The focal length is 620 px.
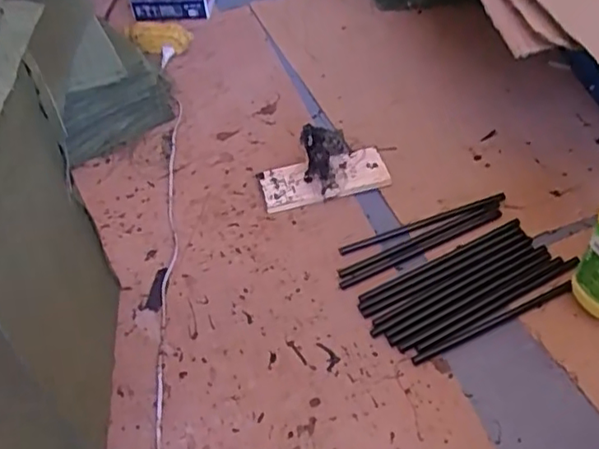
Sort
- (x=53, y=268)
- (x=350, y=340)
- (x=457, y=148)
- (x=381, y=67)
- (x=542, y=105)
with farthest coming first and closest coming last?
(x=381, y=67)
(x=542, y=105)
(x=457, y=148)
(x=350, y=340)
(x=53, y=268)

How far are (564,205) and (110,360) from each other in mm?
687

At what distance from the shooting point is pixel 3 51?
528 mm

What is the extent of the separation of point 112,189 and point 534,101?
766 mm

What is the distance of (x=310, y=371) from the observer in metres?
0.78

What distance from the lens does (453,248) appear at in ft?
2.96

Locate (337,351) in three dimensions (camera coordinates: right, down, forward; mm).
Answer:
(49, 162, 794)

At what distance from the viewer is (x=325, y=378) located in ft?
2.53

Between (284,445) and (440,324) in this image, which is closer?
(284,445)

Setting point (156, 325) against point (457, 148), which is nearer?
point (156, 325)

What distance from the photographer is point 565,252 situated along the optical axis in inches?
34.52

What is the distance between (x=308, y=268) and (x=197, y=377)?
0.22 metres

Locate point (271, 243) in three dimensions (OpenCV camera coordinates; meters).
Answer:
(-0.042, 0.028, 0.930)

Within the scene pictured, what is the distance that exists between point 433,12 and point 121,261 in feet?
2.90

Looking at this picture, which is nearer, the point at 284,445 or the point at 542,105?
the point at 284,445

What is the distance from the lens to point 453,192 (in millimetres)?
963

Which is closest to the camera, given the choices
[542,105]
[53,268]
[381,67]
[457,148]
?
[53,268]

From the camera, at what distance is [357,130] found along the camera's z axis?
3.545ft

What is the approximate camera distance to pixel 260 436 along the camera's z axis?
718mm

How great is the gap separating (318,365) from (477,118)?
1.856ft

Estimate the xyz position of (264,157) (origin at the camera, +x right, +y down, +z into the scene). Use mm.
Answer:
(-59, -113, 1048)

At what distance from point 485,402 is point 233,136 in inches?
24.32

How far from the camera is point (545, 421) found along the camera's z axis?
28.20 inches
